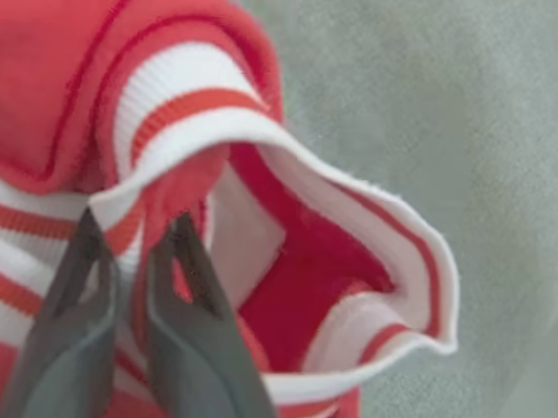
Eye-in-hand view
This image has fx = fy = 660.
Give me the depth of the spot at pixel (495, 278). 284 mm.
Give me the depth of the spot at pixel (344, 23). 271 mm.
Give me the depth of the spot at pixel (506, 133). 315 mm.
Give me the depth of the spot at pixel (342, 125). 253 mm.
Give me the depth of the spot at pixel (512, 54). 339 mm.
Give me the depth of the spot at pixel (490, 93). 317 mm.
